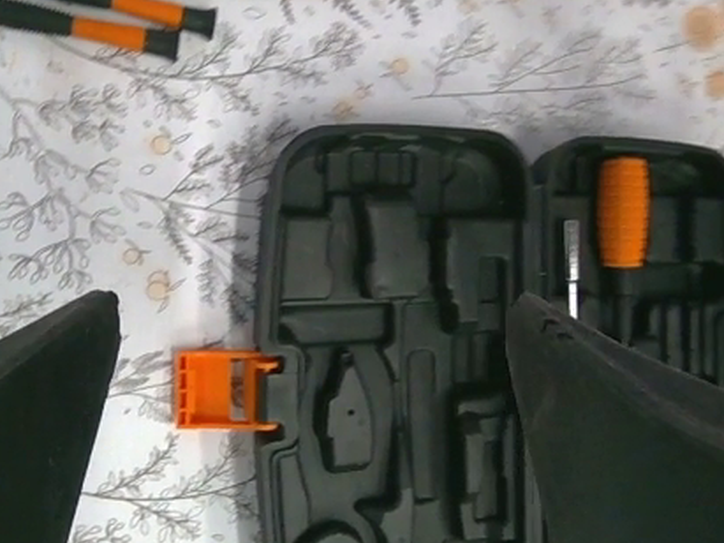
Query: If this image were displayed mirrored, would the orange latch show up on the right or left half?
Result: Right
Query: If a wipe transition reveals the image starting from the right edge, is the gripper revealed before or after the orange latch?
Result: Before
